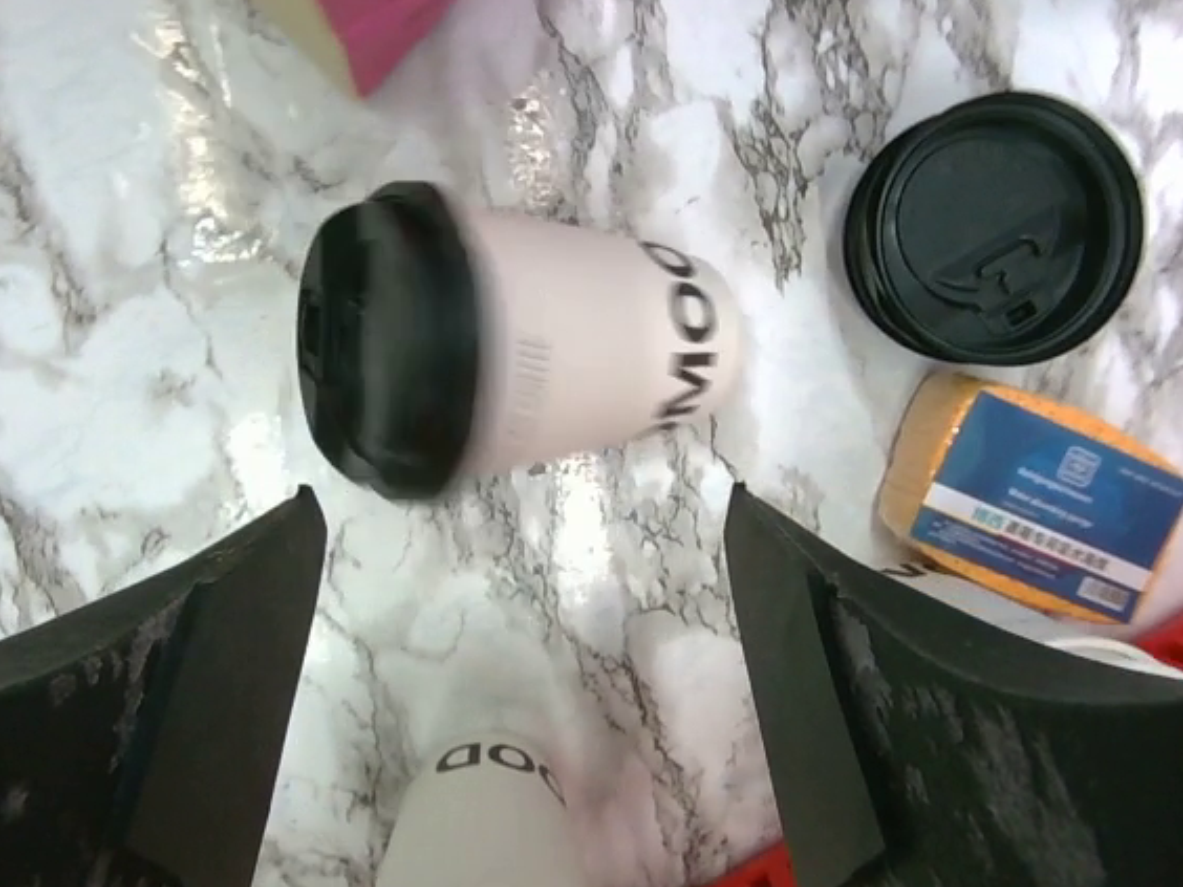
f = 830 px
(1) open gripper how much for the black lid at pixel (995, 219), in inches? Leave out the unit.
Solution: 3.8
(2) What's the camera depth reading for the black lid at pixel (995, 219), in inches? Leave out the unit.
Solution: 11.4
